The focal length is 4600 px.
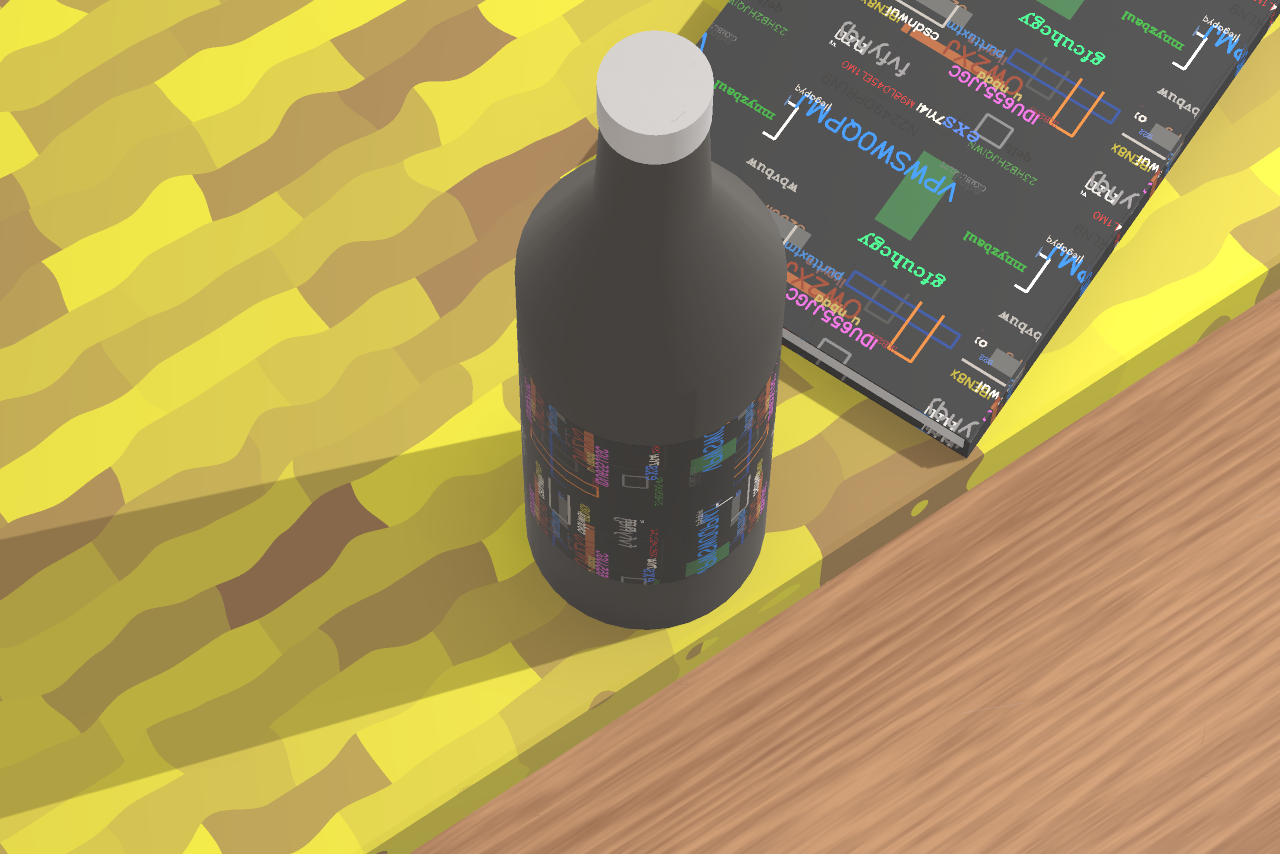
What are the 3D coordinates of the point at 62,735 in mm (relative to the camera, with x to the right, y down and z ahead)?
(-179, 95, 1423)

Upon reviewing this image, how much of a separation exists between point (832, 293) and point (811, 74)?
78 millimetres

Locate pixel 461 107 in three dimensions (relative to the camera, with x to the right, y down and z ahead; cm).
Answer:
(-5.9, -10.5, 150.8)

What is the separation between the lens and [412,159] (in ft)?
4.923

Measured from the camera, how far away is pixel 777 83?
1496mm

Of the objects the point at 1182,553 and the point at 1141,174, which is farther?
the point at 1182,553

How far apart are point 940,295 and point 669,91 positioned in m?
0.310

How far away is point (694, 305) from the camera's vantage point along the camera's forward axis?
4.089ft

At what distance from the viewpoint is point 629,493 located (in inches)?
52.50

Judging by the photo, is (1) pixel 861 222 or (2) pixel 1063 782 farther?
(2) pixel 1063 782

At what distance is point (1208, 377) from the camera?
243.5 cm

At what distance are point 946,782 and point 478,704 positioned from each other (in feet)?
3.106

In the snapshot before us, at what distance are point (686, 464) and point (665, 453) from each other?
1.3 cm

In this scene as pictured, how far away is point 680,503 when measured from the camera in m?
1.343

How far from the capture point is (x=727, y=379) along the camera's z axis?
1272 millimetres

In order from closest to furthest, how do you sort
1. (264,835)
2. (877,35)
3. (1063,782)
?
(264,835) < (877,35) < (1063,782)

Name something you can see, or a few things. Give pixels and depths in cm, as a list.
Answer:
- bottle (649,354): 125.6 cm

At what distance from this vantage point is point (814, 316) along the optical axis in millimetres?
1464
